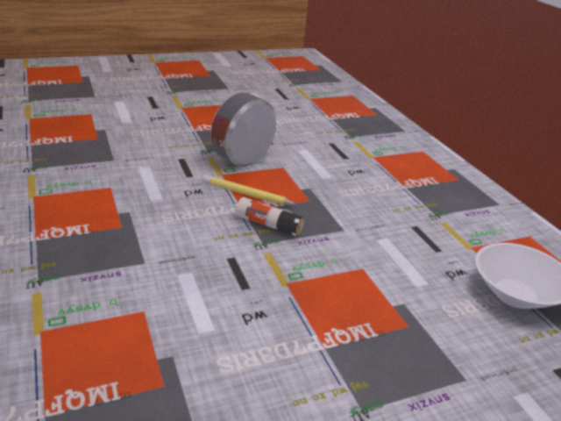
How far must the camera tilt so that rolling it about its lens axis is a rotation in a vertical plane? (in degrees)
approx. 33°
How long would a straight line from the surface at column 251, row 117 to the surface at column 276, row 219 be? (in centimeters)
approx. 15 cm
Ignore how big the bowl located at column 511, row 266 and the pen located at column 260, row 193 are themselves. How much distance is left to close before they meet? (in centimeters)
approx. 20 cm
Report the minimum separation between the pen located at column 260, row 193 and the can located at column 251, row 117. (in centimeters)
approx. 3 cm
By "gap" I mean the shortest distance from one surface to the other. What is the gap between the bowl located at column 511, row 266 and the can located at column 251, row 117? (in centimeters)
approx. 29 cm
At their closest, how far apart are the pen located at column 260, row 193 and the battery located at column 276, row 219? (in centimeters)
approx. 3 cm
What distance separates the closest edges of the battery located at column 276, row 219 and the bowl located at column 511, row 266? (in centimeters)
approx. 17 cm
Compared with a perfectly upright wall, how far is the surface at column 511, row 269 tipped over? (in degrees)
approx. 44°
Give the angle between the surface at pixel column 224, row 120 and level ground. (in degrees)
approx. 58°
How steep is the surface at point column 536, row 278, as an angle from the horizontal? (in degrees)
approx. 46°
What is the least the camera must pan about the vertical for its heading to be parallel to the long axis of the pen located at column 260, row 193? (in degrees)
approx. 71°
